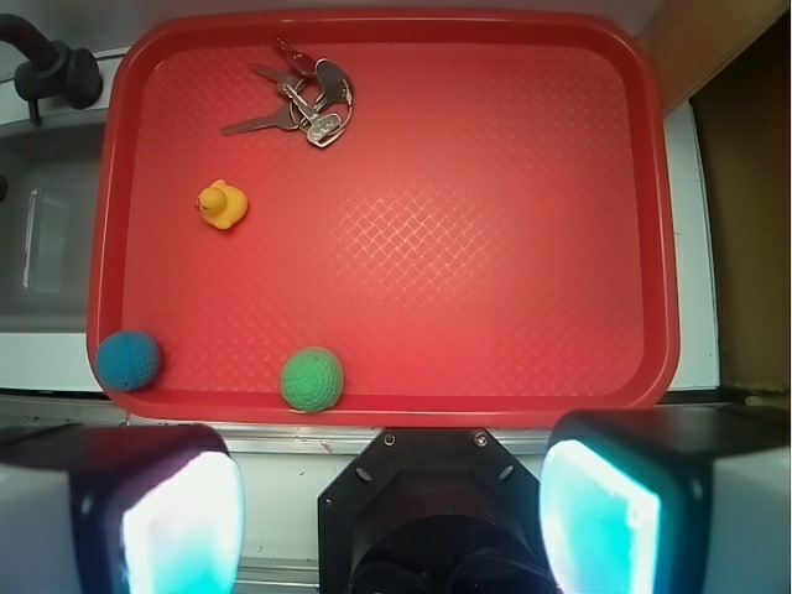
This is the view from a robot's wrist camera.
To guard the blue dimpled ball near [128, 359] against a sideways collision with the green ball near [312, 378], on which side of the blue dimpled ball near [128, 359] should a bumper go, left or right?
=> Right.
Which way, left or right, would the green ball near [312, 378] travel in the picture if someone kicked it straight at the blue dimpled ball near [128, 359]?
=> Left.
